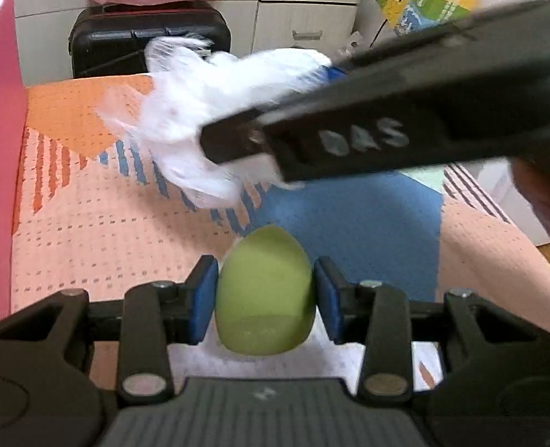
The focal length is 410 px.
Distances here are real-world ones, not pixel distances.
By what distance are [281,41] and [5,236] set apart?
1113 millimetres

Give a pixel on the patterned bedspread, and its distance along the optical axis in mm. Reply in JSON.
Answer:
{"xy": [126, 216], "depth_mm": 241}

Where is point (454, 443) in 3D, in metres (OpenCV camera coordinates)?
(0.025, 0.032, 0.048)

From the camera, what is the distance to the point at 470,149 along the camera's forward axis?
73 mm

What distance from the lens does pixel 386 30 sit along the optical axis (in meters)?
1.088

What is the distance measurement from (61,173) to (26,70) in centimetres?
86.9

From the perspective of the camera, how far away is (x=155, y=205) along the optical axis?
0.251 meters

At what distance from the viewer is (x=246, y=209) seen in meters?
0.262

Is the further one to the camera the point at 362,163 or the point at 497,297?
the point at 497,297

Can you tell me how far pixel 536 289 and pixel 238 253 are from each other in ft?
0.754

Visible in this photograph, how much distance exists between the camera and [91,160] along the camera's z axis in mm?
267

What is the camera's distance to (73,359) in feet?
0.238

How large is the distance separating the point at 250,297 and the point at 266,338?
0.016m

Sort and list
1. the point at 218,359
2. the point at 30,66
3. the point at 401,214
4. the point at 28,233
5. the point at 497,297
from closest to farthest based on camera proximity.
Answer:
the point at 218,359 → the point at 28,233 → the point at 497,297 → the point at 401,214 → the point at 30,66

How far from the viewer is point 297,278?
14.5 cm

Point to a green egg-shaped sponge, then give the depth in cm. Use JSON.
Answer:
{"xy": [264, 293], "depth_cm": 14.5}

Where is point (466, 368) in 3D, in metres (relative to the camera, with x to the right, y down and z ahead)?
(0.034, 0.027, 0.065)

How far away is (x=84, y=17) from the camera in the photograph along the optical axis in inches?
29.97

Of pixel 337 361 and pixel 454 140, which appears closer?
pixel 454 140
